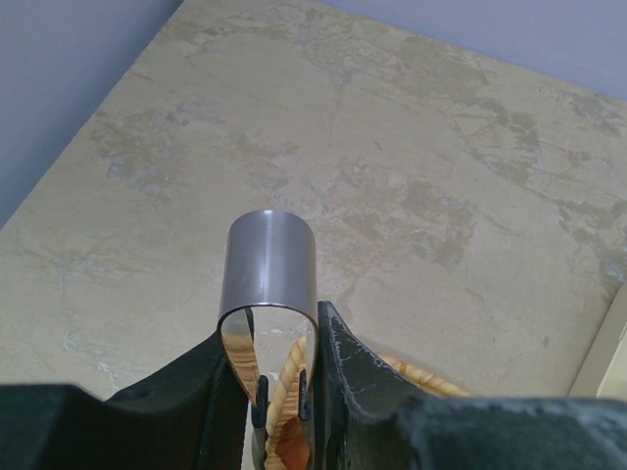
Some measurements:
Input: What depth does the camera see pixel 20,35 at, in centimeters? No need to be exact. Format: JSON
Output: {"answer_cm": 34}
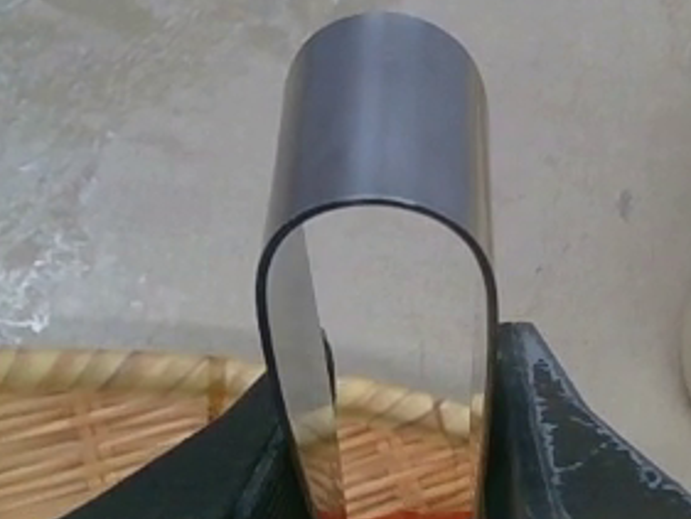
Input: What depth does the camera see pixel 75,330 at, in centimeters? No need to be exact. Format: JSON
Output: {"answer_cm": 32}
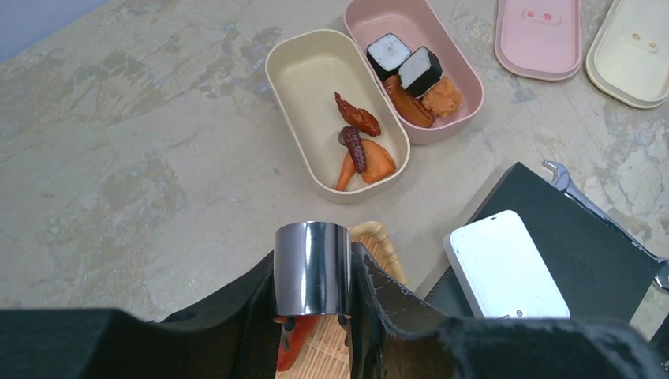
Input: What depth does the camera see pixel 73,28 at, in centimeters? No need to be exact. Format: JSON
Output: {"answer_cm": 42}
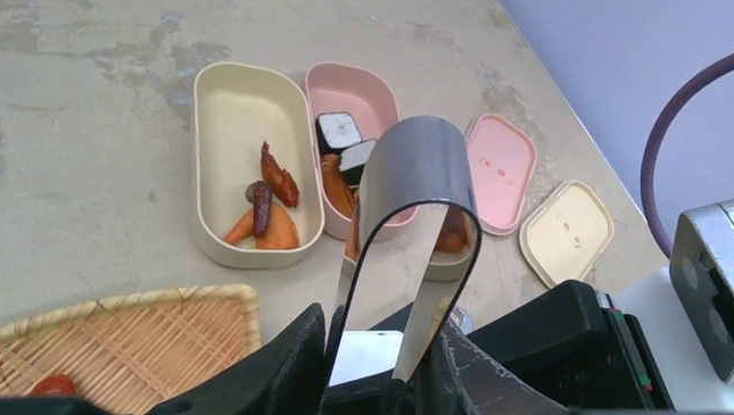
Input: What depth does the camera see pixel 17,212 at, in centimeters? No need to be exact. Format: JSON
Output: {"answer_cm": 37}
